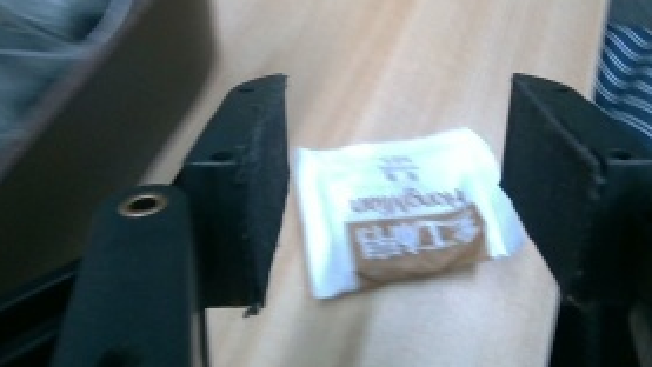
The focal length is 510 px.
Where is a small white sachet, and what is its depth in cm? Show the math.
Pixel: (401, 210)
Edges: (399, 143), (420, 275)
Apparent size = √((420 − 399)² + (275 − 143)²) = 134 px
Actual size ≈ 4.6 cm
Distance = focal length × actual size / apparent size = 510 × 4.6 / 134 = 17.5 cm
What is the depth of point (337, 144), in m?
0.177
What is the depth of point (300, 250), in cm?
15.8
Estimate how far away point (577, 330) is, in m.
0.158
